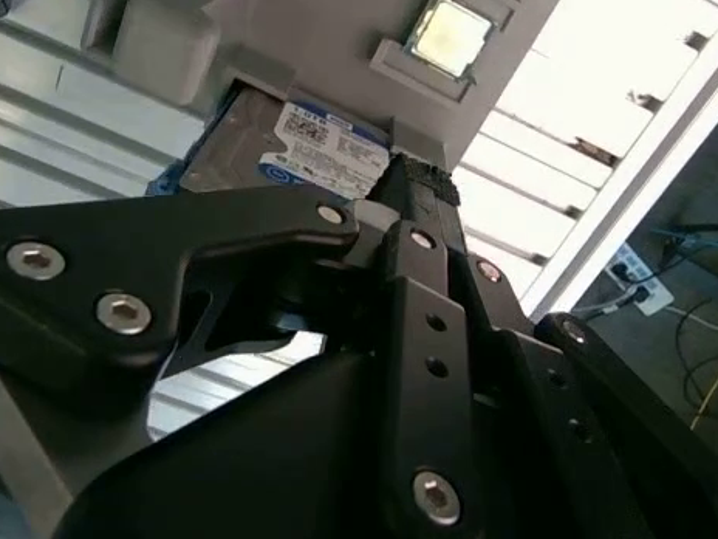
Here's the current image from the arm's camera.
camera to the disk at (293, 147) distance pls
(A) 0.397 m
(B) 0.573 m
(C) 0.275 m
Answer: C
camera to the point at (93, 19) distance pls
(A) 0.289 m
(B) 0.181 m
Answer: A
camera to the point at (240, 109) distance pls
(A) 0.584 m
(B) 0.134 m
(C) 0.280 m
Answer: C
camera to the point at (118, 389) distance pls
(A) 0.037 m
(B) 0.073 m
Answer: B
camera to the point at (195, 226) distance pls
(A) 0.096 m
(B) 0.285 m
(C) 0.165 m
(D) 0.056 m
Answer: A
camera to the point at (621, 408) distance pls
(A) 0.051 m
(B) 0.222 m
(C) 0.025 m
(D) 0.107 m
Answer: D
